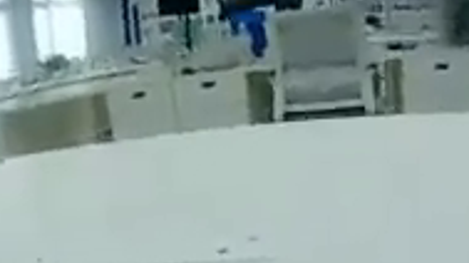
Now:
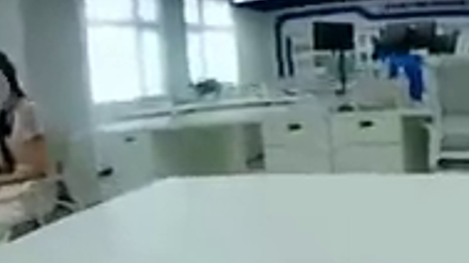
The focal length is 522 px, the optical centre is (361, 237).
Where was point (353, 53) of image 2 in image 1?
[199, 16]
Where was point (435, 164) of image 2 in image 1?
[280, 118]
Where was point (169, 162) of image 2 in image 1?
[18, 142]
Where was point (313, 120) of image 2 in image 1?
[158, 86]
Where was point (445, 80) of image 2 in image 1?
[286, 34]
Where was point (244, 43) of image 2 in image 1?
[91, 15]
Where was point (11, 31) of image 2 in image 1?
out of view
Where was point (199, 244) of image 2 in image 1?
[37, 216]
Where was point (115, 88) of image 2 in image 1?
out of view
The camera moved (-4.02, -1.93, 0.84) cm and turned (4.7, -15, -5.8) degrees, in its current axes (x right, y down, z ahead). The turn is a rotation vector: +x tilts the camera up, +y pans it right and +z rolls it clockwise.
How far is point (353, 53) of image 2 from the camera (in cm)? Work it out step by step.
Same point in image 1: (199, 16)
Lens distortion: too large to triangulate
Depth by eye ≈ 570.7 cm
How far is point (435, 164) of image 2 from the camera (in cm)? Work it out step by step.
Same point in image 1: (280, 118)
Lens distortion: small
Without the rotation = (280, 118) rotated by (-4.7, 15, 5.8) degrees = (428, 162)
Disparity in x = 428 − 435 = -7 px, too small to triangulate
Depth by eye ≈ 251.8 cm
